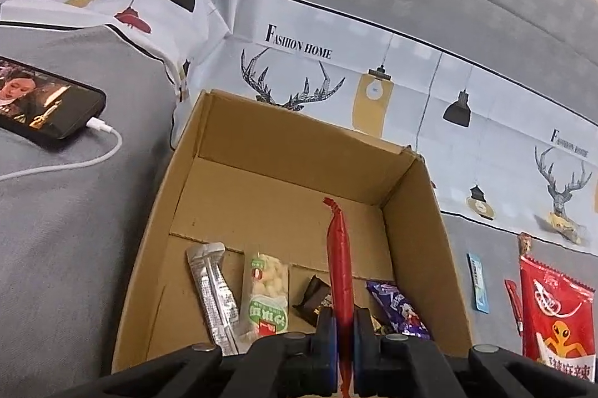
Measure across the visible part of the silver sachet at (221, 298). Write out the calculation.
Actual size ≈ 3.3 cm
Endpoints: (200, 304), (233, 295)
Apparent size = √((233 - 200)² + (304 - 295)²) = 34 px
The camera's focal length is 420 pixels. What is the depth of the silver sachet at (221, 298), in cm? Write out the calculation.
Depth = focal length · actual size / apparent size = 420 · 3.3 / 34 = 40.8 cm
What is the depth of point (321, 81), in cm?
68.8
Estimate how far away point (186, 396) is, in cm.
7.1
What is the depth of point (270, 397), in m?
0.073
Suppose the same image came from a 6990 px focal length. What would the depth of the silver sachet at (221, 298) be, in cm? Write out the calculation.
Depth = focal length · actual size / apparent size = 6990 · 3.3 / 34 = 678.4 cm
